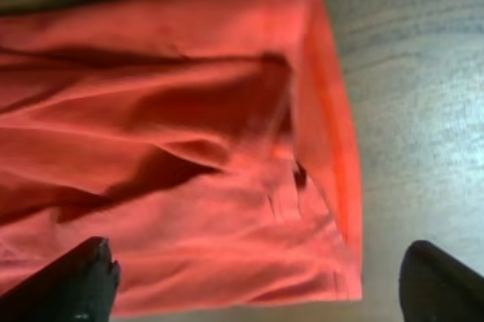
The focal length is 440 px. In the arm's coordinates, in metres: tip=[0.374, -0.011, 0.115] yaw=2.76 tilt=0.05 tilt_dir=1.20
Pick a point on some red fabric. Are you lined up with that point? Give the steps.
Red fabric: pixel (133, 121)
Going straight down, the gripper lands at: (258, 59)
Error right in the picture ≈ -0.060 m
Error up in the picture ≈ -0.031 m
Picture right, in the arm's axes = (cos(yaw), sin(yaw)) = (cos(2.76), sin(2.76)) = (-0.928, 0.372)
Picture up, in the arm's axes = (-sin(yaw), cos(yaw)) = (-0.372, -0.928)
Move = error right * picture right + error up * picture up = -0.060 * (-0.928, 0.372) + (-0.031) * (-0.372, -0.928) = (0.067, 0.006) m
New position = tip + move = (0.374, -0.011) + (0.067, 0.006) = (0.441, -0.005) m
Length of the move = sqrt(0.067^2 + 0.006^2) = 0.067 m
Lined up (within 0.02 m)? 0.067 >= 0.02, so no
